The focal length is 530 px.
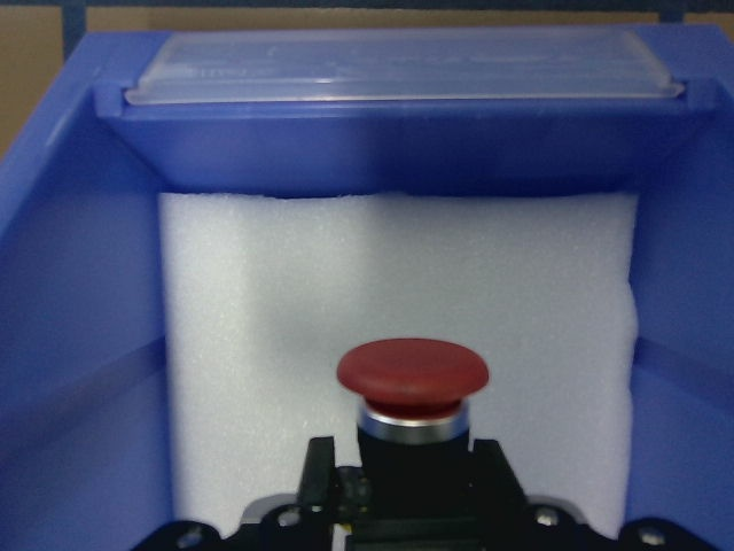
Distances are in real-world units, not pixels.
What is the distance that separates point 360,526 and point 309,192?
4.77 inches

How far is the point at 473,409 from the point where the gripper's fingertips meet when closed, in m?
0.05

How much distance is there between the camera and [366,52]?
6.47 inches

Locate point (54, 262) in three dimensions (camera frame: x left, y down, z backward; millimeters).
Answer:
(81, -4, -137)

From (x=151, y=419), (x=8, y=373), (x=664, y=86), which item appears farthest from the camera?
(x=151, y=419)

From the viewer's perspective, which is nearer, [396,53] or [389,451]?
[389,451]

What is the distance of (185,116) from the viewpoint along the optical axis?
0.15 meters

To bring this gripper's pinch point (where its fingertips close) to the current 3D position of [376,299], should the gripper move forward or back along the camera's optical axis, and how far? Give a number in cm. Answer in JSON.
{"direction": "forward", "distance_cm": 3.5}

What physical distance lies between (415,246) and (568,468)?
102 millimetres

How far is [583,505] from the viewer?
0.20 m

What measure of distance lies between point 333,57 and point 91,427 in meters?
0.13

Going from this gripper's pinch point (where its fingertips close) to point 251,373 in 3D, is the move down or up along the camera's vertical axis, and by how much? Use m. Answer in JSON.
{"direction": "up", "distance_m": 0.022}

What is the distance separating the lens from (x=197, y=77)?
6.23 inches

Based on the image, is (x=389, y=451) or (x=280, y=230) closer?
(x=389, y=451)

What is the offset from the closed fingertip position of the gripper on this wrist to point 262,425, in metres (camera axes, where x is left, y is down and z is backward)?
(0.053, -0.002, -0.041)

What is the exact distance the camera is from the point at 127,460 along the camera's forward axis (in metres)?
0.17

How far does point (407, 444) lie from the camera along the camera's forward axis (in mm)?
124

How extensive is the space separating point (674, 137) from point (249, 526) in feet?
0.52

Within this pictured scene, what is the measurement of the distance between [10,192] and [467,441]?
126 mm

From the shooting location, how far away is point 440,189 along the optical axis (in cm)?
19.1

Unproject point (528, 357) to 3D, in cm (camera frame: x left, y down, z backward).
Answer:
(-5.8, 3.0, -19.7)

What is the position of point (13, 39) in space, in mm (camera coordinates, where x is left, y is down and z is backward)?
(144, -96, -213)

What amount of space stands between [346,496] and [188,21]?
0.19m

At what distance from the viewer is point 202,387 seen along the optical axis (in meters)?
0.20

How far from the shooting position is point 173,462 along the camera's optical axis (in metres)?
0.20

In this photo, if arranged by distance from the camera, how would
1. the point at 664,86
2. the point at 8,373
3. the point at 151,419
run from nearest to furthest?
the point at 8,373 → the point at 664,86 → the point at 151,419

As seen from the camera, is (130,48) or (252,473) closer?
(130,48)
